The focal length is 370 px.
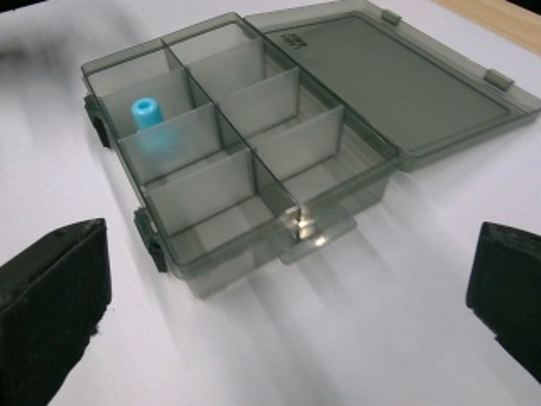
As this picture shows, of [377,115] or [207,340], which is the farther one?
[377,115]

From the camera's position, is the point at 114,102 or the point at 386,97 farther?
the point at 386,97

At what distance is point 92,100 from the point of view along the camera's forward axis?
247mm

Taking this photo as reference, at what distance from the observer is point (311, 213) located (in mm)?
181

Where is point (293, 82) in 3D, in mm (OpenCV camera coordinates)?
(15, -82, 251)

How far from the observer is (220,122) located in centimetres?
23.3

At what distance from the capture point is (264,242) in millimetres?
175

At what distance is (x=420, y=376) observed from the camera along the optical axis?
0.557ft

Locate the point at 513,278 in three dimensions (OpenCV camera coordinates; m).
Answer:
(0.050, 0.015, 0.078)

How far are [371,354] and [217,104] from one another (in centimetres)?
16.6

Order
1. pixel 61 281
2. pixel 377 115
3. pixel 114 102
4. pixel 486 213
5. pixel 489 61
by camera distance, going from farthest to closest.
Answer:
pixel 489 61
pixel 377 115
pixel 114 102
pixel 486 213
pixel 61 281

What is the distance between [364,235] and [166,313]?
4.67 inches

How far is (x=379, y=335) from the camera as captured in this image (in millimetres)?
181

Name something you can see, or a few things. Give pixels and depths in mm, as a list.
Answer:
- grey box [300, 229]: 175 mm

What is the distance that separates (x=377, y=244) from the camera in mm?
211

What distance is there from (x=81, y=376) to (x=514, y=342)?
0.593ft

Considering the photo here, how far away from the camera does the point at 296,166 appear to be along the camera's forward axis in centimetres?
23.7

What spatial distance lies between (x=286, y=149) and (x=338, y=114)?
0.125ft
